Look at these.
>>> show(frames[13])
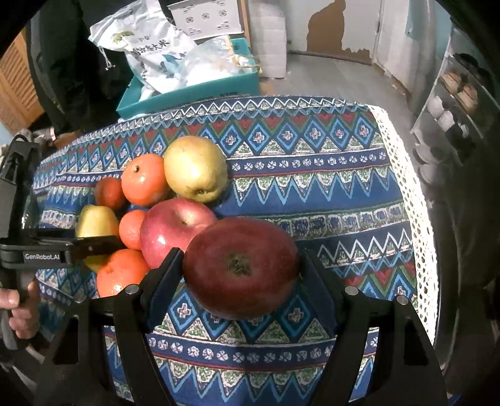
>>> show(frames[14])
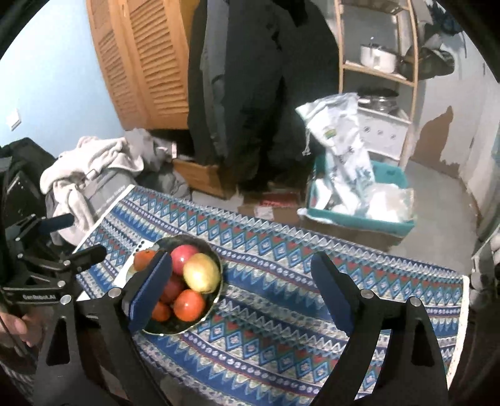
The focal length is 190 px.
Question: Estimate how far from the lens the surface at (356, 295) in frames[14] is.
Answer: Roughly 7.0 centimetres.

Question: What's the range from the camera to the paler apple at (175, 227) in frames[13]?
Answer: Roughly 14.0 centimetres from the viewpoint.

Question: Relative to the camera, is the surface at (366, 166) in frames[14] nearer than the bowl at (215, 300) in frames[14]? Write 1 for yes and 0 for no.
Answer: 0

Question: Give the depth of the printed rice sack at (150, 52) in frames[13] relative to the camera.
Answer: Its depth is about 33.4 centimetres.

